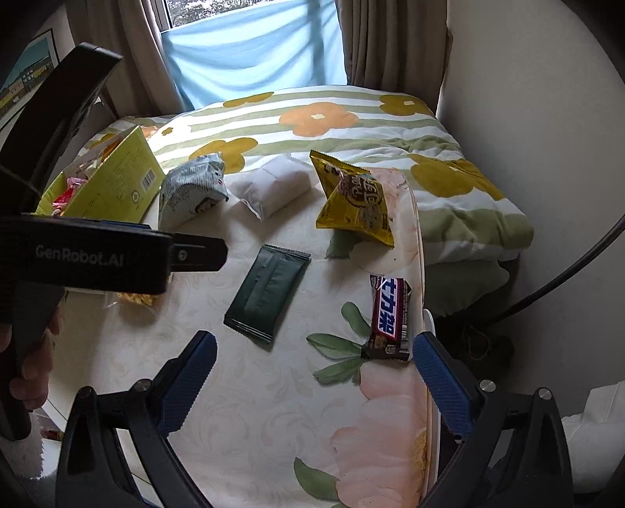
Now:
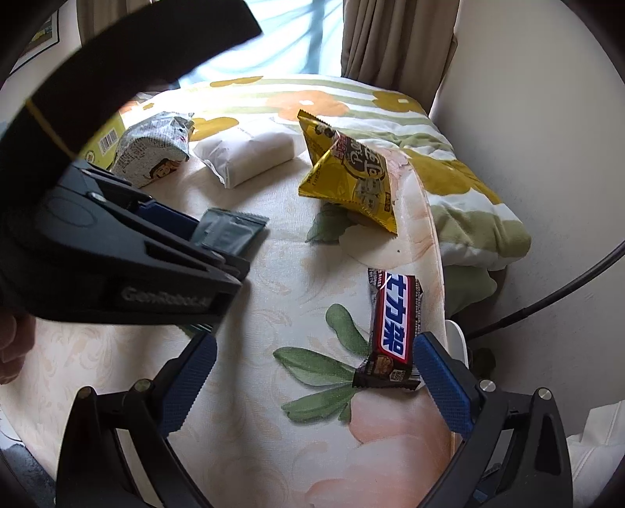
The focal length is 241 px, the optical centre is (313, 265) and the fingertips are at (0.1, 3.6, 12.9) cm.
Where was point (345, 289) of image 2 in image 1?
[355, 291]
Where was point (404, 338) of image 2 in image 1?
[394, 323]
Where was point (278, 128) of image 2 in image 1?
[295, 166]
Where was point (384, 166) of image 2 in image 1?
[381, 192]
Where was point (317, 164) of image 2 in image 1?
[328, 200]
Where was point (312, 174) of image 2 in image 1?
[325, 209]
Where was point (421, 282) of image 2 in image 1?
[409, 282]
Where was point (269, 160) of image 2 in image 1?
[292, 194]
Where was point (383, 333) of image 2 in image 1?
[379, 319]
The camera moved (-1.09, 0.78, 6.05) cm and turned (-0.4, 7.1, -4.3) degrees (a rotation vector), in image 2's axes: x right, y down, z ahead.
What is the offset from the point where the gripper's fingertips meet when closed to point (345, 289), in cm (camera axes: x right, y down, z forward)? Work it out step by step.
Match in image 1: (355, 291)
Lens distortion: small
Without the rotation = (355, 291) rotated by (0.4, -7.1, 4.3) degrees = (323, 291)
Parallax in x = 323 - 345 = -22 px
Pixels from centre = 323 - 313 = 10 px
Depth = (focal length * move right - pixels from centre * move ahead) / parallax = (241 * (-1.09) - 10 * 6.05) / (-22) = (-262.69 - 60.5) / (-22) = -323.19 / (-22) = 14.7 cm
Right of the camera = (x - centre x) * depth / focal length = (345 - 313) * 14.7 / 241 = 2.0 cm
Down from the camera = (y - centre y) * depth / focal length = (289 - 265) * 14.7 / 241 = 1.5 cm
Offset = (right, down, depth) - fingertips = (2.0, 1.5, 14.7) - (0.1, 3.6, 12.9) = (1.9, -2.1, 1.8) cm
Is that point where the fingertips would close? no
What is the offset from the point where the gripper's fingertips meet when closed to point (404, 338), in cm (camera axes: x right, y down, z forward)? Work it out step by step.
Match in image 1: (394, 323)
Lens distortion: small
Without the rotation = (394, 323) rotated by (0.4, -7.1, 4.3) degrees = (358, 324)
Parallax in x = 358 - 404 = -46 px
Pixels from centre = 358 - 313 = 45 px
Depth = (focal length * move right - pixels from centre * move ahead) / parallax = (241 * (-1.09) - 45 * 6.05) / (-46) = (-262.69 - 272.25) / (-46) = -534.94 / (-46) = 11.6 cm
Right of the camera: about 4.8 cm
Down from the camera: about 3.9 cm
Offset = (right, down, depth) - fingertips = (4.8, 3.9, 11.6) - (0.1, 3.6, 12.9) = (4.7, 0.3, -1.3) cm
Is that point where the fingertips would close? maybe
